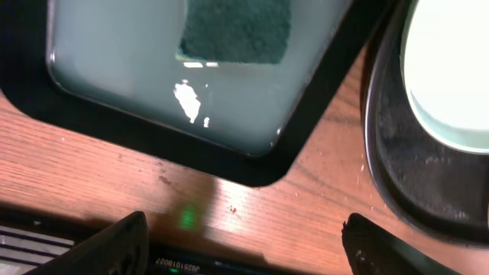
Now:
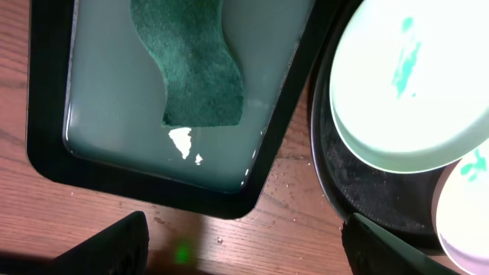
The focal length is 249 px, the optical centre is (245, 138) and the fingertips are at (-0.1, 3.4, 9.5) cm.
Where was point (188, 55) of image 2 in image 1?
out of view
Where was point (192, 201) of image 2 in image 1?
[207, 161]
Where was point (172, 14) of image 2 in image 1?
out of view
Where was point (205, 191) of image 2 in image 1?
[223, 151]
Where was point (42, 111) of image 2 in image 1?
[12, 17]
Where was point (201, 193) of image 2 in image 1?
[218, 153]
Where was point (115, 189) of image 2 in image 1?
[113, 136]
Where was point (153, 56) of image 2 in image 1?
out of view
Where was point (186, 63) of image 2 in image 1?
out of view
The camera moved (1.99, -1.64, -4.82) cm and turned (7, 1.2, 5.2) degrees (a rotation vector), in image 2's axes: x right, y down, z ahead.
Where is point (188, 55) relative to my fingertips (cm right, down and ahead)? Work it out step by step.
In image 1: out of view, so can't triangulate
Depth ≈ 17.9 cm
Right of the camera = (x - centre x) × depth / focal length = (188 - 245) × 17.9 / 249 = -4.1 cm
Down from the camera = (y - centre y) × depth / focal length = (55 - 138) × 17.9 / 249 = -6.0 cm
Offset = (right, down, depth) - fingertips = (-4.1, -6.0, 17.9) - (-0.1, 3.4, 9.5) = (-4.0, -9.4, 8.4) cm
Would closing now pinch that exact spot? no
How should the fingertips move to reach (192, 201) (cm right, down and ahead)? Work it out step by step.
In image 1: (207, 161)
Lens distortion: small
Corrected for the turn = (207, 161) rotated by (-7, -1.2, -5.2) degrees = (205, 196)
Parallax in x = 205 - 192 = 13 px
Pixels from centre = 205 - 245 = -40 px
Depth = (focal length × move right - pixels from centre × move ahead) / parallax = (249 × 1.99 - (-40) × (-4.82)) / 13 = (495.51 - 192.8) / 13 = 302.71 / 13 = 23.3 cm
Right of the camera = (x - centre x) × depth / focal length = (192 - 245) × 23.3 / 249 = -5.0 cm
Down from the camera = (y - centre y) × depth / focal length = (201 - 138) × 23.3 / 249 = 5.9 cm
Offset = (right, down, depth) - fingertips = (-5.0, 5.9, 23.3) - (-0.1, 3.4, 9.5) = (-4.9, 2.5, 13.8) cm
Would closing now pinch that exact spot? no
